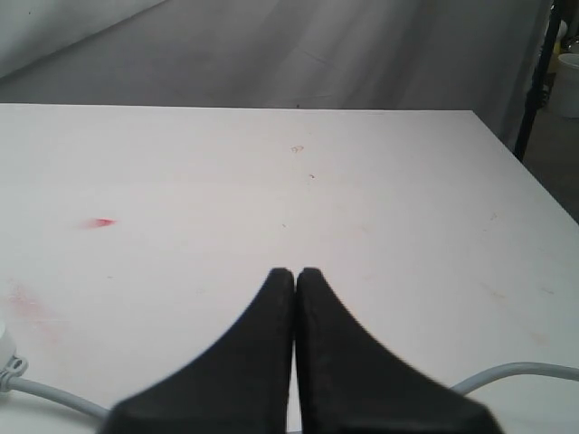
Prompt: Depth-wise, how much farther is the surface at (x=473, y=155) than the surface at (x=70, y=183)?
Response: 9 cm

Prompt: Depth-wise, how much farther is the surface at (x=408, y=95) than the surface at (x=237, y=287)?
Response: 62 cm

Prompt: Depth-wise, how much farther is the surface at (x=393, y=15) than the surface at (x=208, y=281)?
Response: 53 cm

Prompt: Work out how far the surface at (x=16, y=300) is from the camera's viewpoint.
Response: 34 cm

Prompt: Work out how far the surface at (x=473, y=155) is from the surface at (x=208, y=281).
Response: 39 cm

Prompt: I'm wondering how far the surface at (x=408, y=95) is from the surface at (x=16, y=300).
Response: 85 cm

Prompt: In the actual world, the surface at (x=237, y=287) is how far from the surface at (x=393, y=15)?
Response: 73 cm

